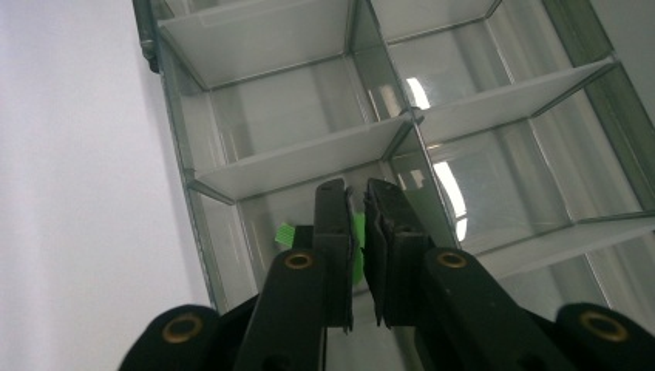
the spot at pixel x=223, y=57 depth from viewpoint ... 12 cm.
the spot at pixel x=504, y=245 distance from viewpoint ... 13 cm.
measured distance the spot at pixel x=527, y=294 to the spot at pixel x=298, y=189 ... 10 cm.
